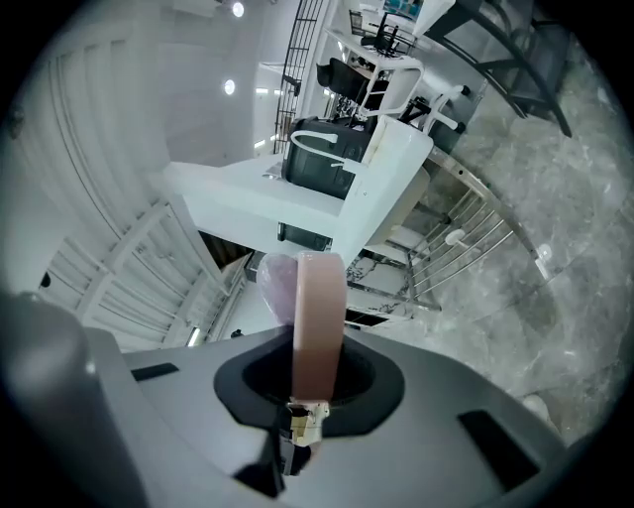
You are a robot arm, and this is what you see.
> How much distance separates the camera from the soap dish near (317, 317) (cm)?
7.7
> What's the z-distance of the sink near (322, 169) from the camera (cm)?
107.6
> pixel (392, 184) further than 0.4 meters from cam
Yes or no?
no
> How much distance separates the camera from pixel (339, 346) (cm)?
7.7
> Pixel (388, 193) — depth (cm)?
33.3
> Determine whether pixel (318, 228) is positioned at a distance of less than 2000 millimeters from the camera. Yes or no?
yes
